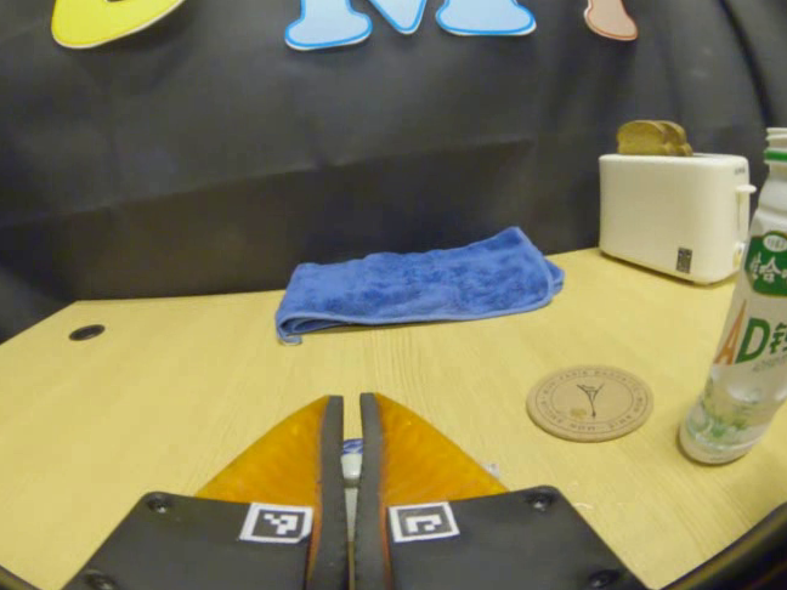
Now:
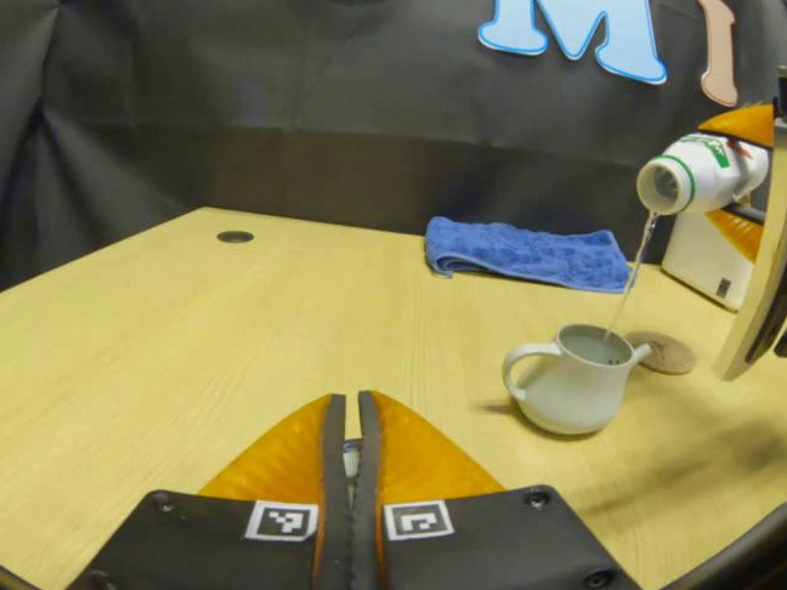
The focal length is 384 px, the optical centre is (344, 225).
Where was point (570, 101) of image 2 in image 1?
[418, 84]
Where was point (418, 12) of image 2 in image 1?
[219, 35]
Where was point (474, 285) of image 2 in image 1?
[327, 347]
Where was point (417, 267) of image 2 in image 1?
[263, 336]
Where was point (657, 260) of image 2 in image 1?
[592, 241]
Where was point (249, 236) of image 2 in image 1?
[101, 329]
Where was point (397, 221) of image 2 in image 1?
[266, 277]
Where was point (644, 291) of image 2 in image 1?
[577, 292]
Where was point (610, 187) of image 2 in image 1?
[506, 172]
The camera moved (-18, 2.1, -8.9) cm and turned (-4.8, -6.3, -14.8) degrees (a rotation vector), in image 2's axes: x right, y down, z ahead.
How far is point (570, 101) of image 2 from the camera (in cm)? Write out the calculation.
In image 1: (418, 84)
Lens distortion: too large to triangulate
Estimated depth ≈ 57.4 cm
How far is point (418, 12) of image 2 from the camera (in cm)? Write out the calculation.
In image 1: (219, 35)
Lens distortion: too large to triangulate
Estimated depth ≈ 58.1 cm
